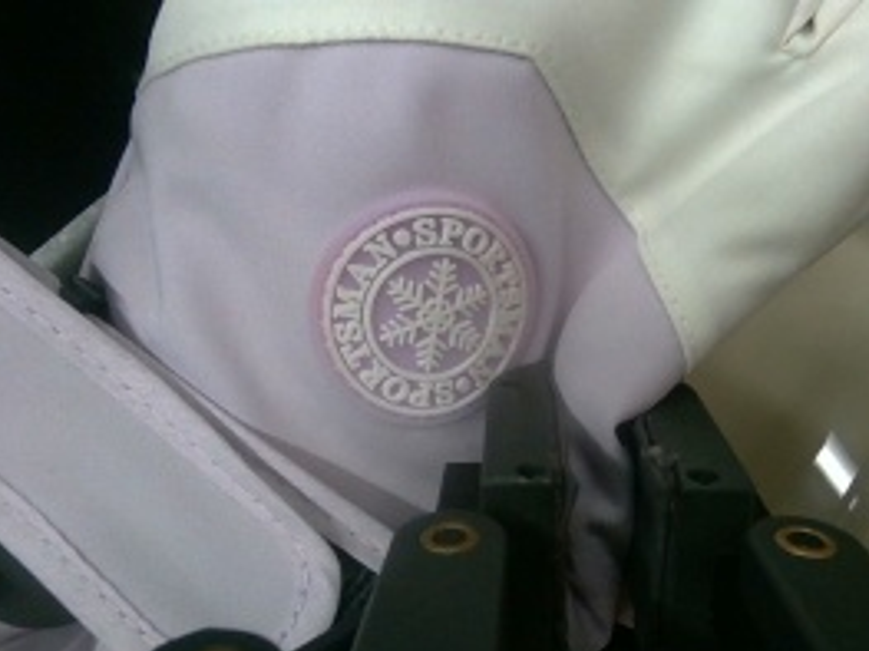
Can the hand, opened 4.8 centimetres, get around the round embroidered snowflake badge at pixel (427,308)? Yes.
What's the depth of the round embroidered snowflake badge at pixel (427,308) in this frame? 8.7 centimetres.
